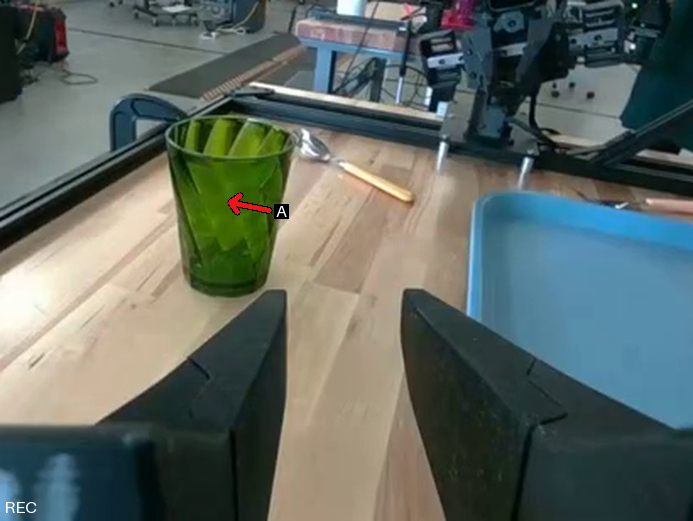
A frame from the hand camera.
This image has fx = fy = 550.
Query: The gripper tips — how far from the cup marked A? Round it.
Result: ~27 cm
